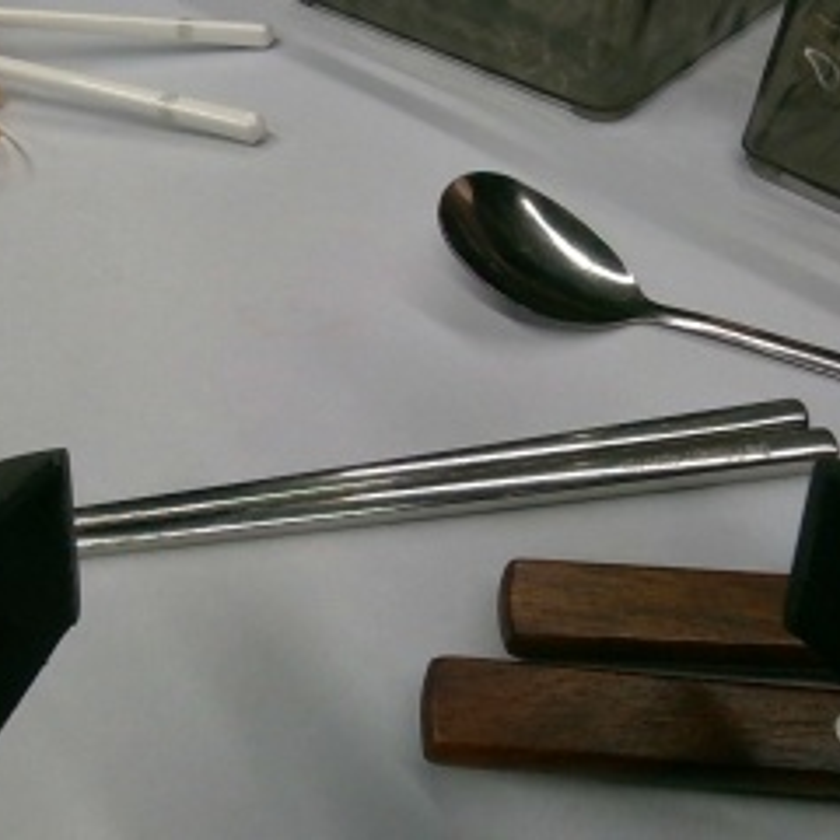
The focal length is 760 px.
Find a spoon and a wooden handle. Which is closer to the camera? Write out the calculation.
Spoon: pixel (526, 246), depth ≈ 16.7 cm
Wooden handle: pixel (684, 729), depth ≈ 10.6 cm
Comparison: 10.6 < 16.7
Closer: wooden handle
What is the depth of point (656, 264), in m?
0.178
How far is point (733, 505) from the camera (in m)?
0.137
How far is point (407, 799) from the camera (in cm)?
11.5
